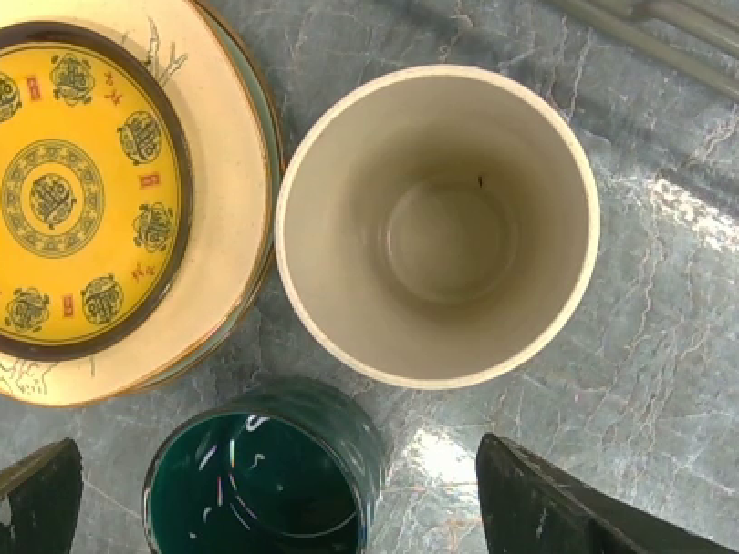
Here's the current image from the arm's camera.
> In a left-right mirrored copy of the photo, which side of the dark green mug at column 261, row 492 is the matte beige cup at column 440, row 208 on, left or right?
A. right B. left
B. left
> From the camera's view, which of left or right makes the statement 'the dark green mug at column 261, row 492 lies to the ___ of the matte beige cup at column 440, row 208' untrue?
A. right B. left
A. right
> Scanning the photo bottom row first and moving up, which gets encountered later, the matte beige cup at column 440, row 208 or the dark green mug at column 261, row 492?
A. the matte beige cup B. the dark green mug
A. the matte beige cup
